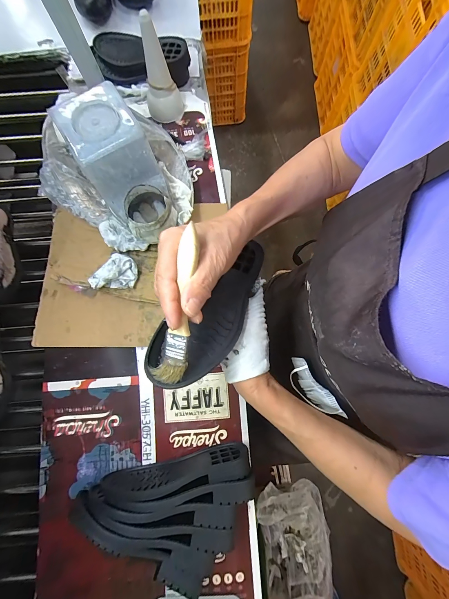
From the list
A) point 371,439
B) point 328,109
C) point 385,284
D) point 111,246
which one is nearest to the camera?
point 385,284

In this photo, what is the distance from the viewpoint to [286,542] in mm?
889

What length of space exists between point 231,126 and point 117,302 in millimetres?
1427

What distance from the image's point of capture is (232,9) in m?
0.91

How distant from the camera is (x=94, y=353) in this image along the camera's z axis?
0.41 meters

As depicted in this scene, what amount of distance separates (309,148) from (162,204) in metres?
0.23

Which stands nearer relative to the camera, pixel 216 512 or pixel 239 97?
pixel 216 512

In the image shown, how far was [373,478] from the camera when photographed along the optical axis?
248mm

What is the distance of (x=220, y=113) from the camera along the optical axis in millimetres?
1342

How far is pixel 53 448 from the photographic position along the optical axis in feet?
1.29

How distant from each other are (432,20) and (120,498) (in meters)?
1.20

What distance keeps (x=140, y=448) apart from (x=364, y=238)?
426 millimetres

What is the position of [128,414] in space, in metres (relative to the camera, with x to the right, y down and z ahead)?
(-0.156, 0.185, 0.401)

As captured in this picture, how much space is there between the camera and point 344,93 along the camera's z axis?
109.5 centimetres

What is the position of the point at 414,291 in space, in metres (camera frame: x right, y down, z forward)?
(0.131, -0.005, 0.171)

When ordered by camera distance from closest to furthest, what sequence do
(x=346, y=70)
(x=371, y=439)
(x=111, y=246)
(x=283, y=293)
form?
1. (x=371, y=439)
2. (x=111, y=246)
3. (x=283, y=293)
4. (x=346, y=70)

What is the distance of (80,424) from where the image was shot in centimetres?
39.9

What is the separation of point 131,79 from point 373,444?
767mm

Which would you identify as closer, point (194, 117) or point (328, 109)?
point (194, 117)

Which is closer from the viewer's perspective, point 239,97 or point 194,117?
point 194,117

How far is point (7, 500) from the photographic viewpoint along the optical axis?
1.388 feet

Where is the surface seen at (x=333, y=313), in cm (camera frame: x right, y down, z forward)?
(9.0, 1.1, 20.6)

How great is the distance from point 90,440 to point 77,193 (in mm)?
424
